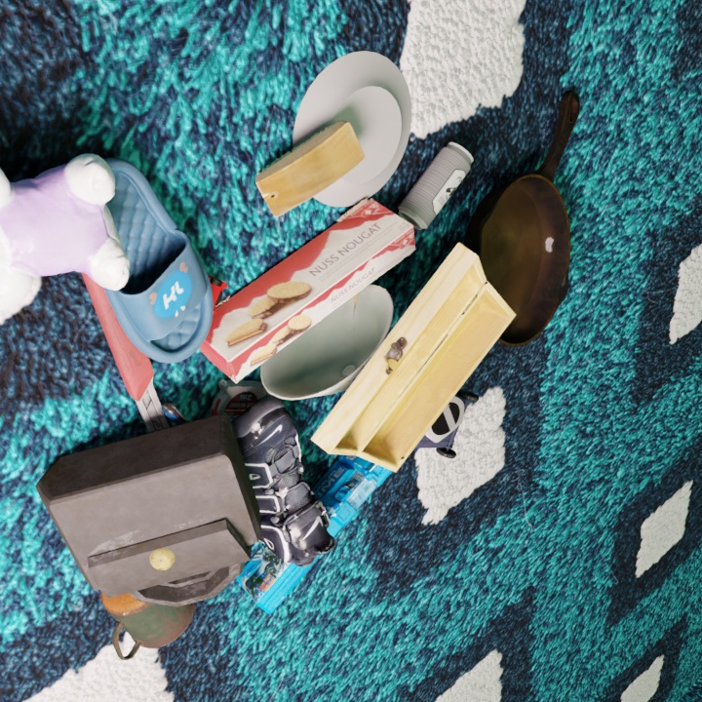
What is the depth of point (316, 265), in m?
0.974
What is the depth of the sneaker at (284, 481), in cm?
103.6
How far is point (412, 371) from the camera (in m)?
0.966
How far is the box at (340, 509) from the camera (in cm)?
120.5
